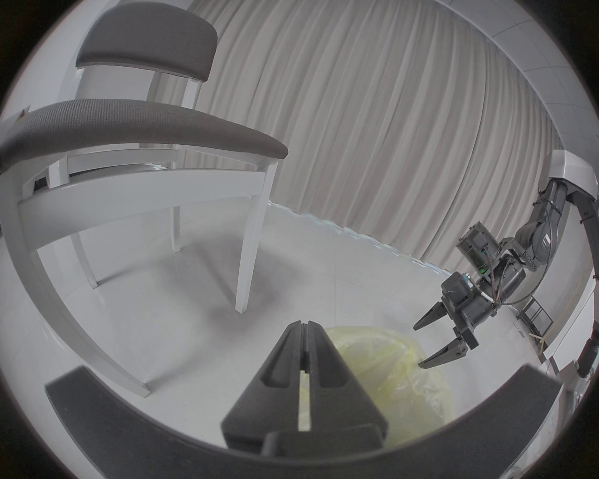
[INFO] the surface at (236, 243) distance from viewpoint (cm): 73
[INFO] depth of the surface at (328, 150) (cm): 115
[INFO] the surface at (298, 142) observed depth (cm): 114
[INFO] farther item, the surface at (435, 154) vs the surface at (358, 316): surface at (435, 154)
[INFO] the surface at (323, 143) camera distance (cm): 110
